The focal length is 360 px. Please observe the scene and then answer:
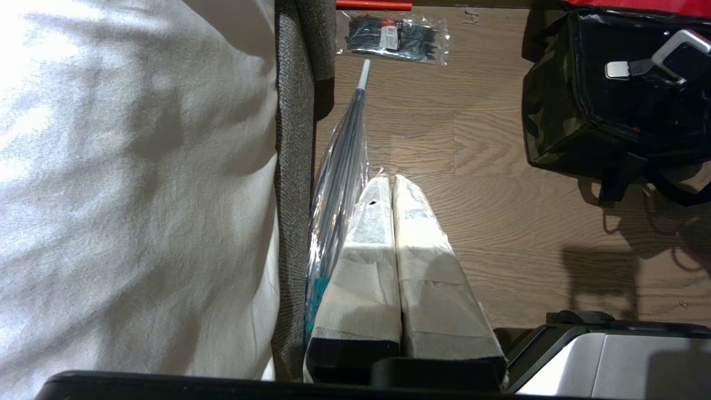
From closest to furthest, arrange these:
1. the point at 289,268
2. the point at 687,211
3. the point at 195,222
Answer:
the point at 195,222 → the point at 289,268 → the point at 687,211

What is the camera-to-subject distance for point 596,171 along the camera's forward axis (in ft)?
2.10

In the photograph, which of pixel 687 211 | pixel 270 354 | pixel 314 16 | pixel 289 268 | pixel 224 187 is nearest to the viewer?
pixel 224 187

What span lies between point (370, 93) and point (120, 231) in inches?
24.98

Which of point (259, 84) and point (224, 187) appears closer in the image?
point (224, 187)

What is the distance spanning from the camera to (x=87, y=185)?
0.12 metres

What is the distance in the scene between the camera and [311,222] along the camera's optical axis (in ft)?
2.02

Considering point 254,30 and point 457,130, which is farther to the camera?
point 457,130

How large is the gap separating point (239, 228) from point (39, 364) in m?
0.13

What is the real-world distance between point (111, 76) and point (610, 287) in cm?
76.4

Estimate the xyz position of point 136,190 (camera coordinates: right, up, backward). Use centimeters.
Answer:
(-8.6, 0.7, -14.0)

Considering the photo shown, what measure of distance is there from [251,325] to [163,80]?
0.562 feet

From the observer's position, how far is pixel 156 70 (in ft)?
0.50

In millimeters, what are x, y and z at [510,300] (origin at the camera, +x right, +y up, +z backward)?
(277, -163, -629)

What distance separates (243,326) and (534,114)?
2.129 feet

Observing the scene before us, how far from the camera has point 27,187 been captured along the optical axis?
106 millimetres

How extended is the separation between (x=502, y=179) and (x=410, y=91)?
0.25 m

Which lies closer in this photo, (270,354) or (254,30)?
(254,30)

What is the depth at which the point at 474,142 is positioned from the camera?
68.5cm

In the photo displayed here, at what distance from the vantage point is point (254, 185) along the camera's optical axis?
10.70 inches

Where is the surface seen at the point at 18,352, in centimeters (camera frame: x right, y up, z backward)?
(-9.4, -4.0, -10.1)

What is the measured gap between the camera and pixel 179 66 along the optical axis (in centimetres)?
16.8

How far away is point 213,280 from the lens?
20.1 centimetres
